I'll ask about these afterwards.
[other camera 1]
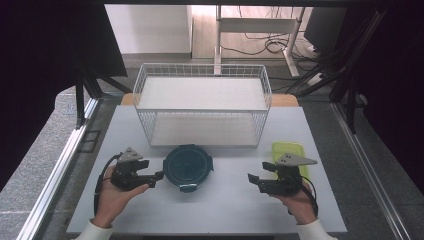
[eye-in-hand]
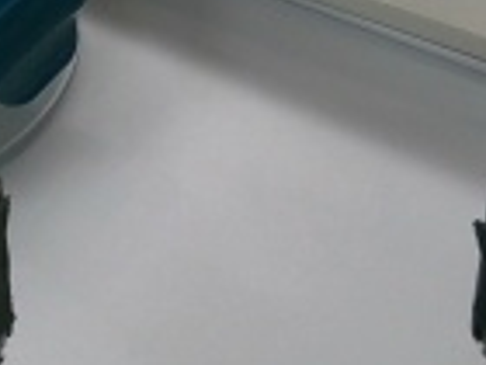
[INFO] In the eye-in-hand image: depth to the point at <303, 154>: 25.5 cm
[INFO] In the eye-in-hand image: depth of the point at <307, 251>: 23.2 cm
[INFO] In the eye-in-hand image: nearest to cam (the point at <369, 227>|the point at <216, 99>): The point at <369, 227>
